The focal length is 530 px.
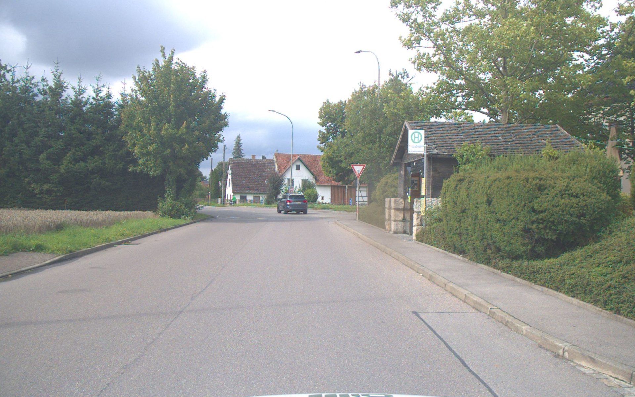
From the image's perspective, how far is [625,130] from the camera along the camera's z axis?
2472 centimetres

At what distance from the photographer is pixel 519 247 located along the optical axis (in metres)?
8.90

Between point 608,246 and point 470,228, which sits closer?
point 608,246

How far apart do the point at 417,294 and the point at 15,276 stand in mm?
7788

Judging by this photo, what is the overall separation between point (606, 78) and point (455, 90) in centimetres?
626

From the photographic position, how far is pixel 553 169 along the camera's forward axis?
9168 millimetres

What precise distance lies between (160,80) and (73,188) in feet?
29.2

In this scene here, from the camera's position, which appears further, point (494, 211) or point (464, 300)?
point (494, 211)

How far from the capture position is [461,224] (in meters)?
11.8

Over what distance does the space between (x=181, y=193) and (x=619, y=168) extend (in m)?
30.2

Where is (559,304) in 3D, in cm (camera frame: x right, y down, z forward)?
(311, 137, 701)

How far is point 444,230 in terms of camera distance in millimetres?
13413

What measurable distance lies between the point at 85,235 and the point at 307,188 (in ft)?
189

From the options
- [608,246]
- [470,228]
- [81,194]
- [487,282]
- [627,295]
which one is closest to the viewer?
[627,295]

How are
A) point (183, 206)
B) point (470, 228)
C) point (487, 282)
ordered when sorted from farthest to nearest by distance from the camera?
point (183, 206)
point (470, 228)
point (487, 282)

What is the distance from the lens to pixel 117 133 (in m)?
34.9

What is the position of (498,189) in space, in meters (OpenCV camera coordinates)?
(3.15, -0.10, 9.54)

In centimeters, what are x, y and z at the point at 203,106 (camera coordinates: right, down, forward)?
(-719, -510, 3225)

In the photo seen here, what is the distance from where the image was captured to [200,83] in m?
33.4

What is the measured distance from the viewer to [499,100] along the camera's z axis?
84.4 feet

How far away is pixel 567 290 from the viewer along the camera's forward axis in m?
7.48

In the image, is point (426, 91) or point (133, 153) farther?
point (133, 153)

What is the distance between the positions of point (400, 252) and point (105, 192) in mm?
26319
